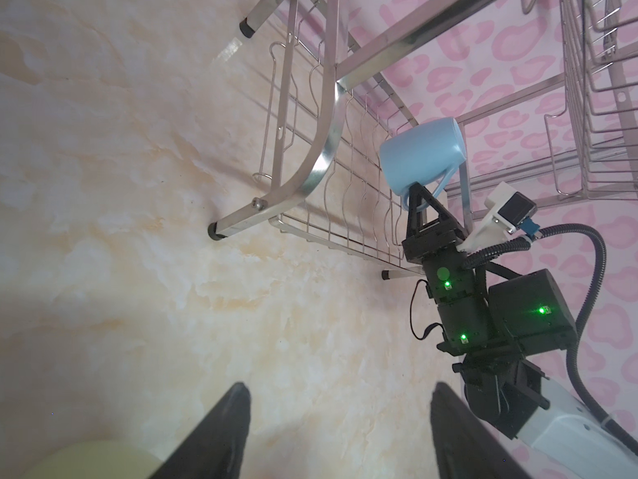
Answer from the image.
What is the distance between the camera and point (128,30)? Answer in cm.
23.8

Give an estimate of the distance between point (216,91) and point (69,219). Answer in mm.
171

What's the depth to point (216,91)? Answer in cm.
29.0

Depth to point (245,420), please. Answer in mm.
92

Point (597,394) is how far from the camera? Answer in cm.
56.2

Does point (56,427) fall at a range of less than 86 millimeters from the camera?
no

